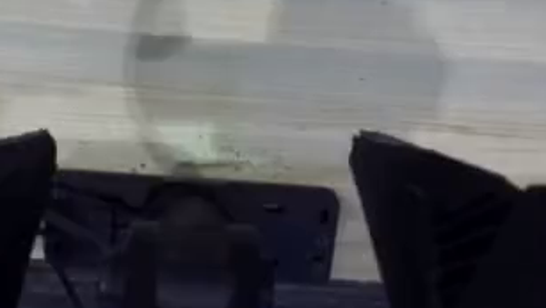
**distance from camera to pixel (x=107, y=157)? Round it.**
approximately 43cm

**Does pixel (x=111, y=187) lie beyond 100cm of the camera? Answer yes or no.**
no

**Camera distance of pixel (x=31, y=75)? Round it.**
approximately 41cm

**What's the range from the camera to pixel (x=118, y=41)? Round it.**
approximately 41cm

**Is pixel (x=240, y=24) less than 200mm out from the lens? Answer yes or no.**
no

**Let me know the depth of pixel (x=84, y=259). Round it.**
approximately 44cm

